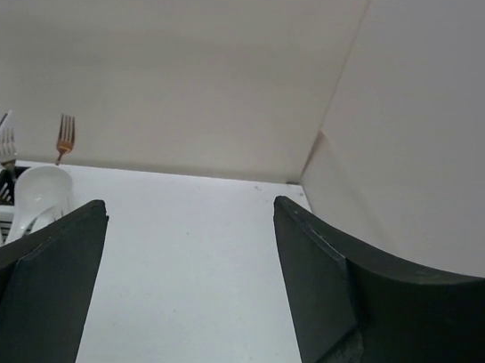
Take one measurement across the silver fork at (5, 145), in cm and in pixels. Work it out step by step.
True size ≈ 6.8 cm
Edges: (3, 129), (10, 174)
Apparent size = sqrt((10 - 3)^2 + (174 - 129)^2) = 46 px
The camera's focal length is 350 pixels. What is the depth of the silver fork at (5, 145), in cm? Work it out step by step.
Distance from the camera = focal length * true size / apparent size = 350 * 6.8 / 46 = 51.7 cm
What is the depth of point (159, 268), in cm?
57.4
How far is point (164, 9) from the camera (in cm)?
58.1
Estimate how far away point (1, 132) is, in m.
0.518
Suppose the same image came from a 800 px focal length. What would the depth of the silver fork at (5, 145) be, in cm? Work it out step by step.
Distance from the camera = focal length * true size / apparent size = 800 * 6.8 / 46 = 118.3 cm
